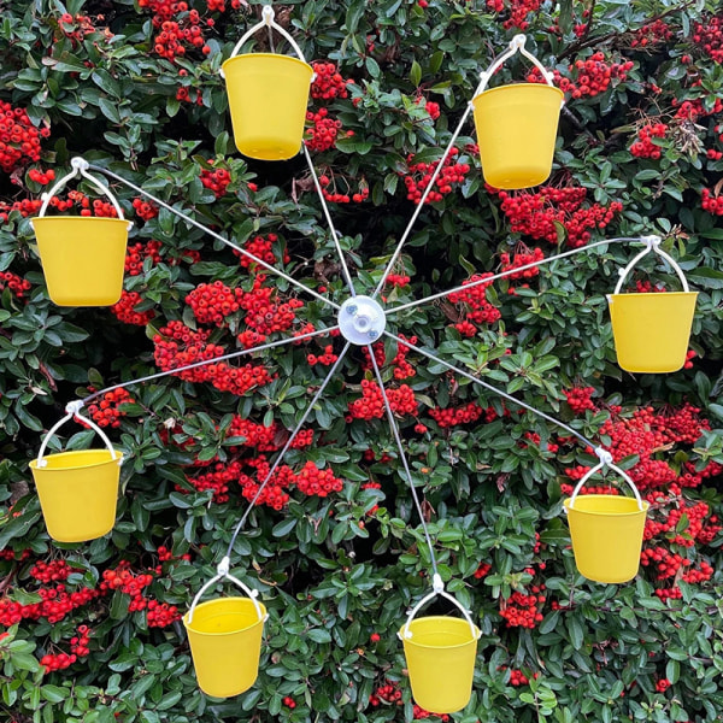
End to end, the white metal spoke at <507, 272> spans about 20.6 centimetres.
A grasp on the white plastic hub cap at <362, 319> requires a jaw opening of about 3.8 centimetres.
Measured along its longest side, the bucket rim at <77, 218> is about 7.0 centimetres.
